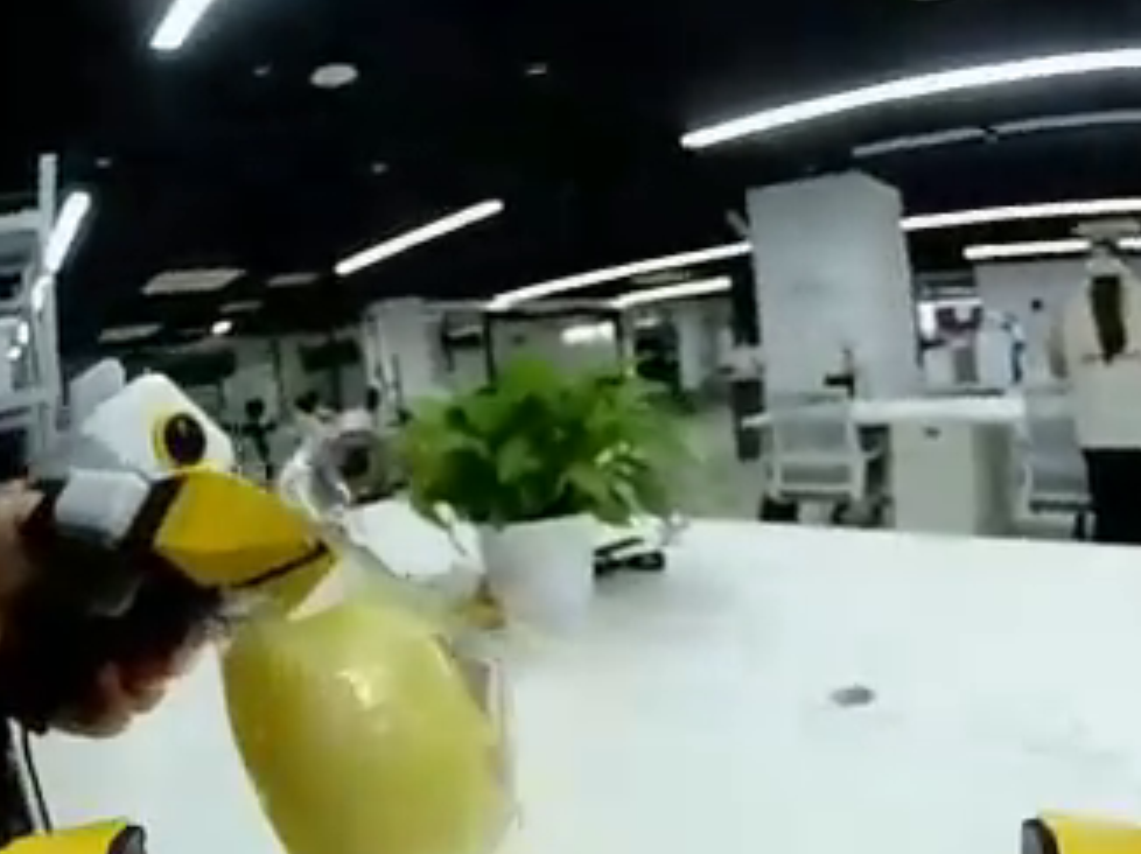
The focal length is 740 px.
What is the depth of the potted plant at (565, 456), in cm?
93.5
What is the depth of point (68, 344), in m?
4.917
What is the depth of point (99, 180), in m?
3.462
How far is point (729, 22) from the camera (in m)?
2.910
